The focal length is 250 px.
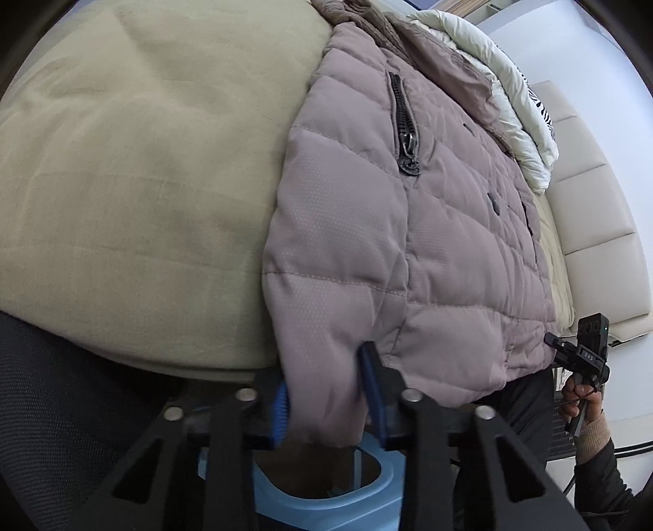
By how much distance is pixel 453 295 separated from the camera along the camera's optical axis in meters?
0.156

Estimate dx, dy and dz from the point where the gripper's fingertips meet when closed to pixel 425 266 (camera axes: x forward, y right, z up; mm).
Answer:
(13, 60, 45)

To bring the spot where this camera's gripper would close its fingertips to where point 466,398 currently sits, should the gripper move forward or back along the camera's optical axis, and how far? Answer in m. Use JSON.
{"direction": "forward", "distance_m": 0.042}

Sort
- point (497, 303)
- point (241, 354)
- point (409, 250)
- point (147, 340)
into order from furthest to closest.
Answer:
point (497, 303)
point (409, 250)
point (241, 354)
point (147, 340)

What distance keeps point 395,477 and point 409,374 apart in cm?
26.7

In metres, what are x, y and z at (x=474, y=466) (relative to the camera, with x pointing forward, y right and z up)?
(0.049, 0.043, -0.053)

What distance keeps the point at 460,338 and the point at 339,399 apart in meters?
0.107

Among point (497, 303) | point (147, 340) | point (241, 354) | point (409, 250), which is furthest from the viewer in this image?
point (497, 303)

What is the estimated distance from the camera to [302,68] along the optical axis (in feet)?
0.471

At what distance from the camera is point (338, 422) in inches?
4.05

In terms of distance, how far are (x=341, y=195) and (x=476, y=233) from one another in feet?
0.427

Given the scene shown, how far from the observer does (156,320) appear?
0.261ft

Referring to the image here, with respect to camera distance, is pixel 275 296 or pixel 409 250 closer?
pixel 275 296

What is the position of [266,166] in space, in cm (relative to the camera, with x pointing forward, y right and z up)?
(11.6, -3.0, 5.9)

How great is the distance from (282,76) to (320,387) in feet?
0.629

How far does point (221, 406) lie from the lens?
0.069 metres

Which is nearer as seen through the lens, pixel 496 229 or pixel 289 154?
pixel 289 154

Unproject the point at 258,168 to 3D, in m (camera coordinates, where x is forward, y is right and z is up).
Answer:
(0.113, -0.034, 0.057)

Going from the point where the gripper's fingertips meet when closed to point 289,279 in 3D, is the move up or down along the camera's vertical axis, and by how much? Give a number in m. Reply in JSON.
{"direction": "up", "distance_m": 0.036}

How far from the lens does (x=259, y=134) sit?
0.116 metres

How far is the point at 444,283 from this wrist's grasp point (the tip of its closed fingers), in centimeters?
8.7

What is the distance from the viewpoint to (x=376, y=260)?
0.392 feet

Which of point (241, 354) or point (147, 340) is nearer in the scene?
point (147, 340)

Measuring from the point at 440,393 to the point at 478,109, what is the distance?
0.436 meters

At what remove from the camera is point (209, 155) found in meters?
0.100

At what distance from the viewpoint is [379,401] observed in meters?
0.079

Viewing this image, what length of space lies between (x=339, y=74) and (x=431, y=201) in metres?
0.120
